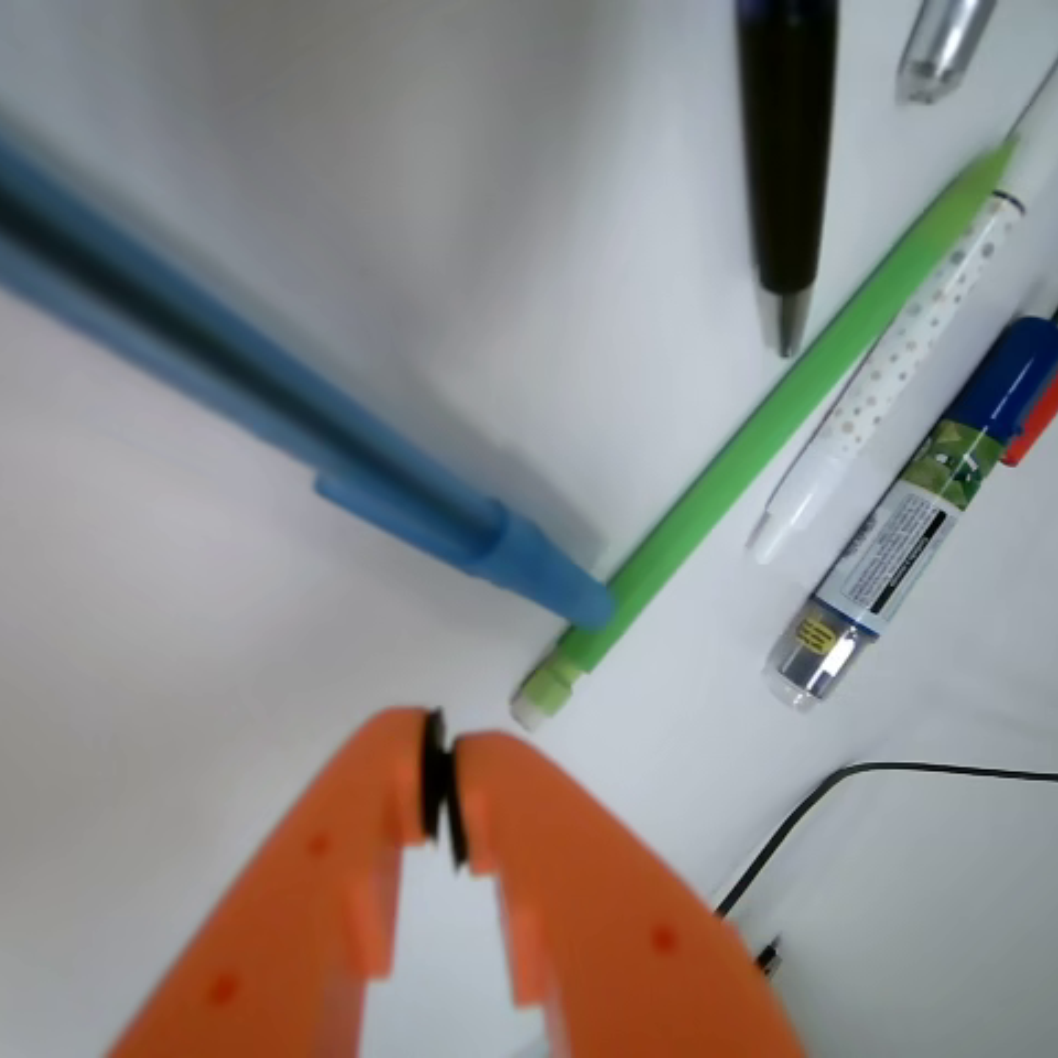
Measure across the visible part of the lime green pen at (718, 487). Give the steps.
Real size ≈ 15.0 cm
Edge pixels: (521, 720), (1012, 142)
Size in the image = √((1012 − 521)² + (720 − 142)²) = 758 px
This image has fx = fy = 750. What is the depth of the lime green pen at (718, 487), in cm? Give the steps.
Depth = focal length × real size ÷ size in the image = 750 × 15.0 ÷ 758 = 14.8 cm
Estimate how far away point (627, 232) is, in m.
0.09
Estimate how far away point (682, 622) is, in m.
0.18
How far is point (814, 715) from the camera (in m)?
0.34
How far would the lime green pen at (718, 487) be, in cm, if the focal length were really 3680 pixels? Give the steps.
Depth = focal length × real size ÷ size in the image = 3680 × 15.0 ÷ 758 = 72.8 cm
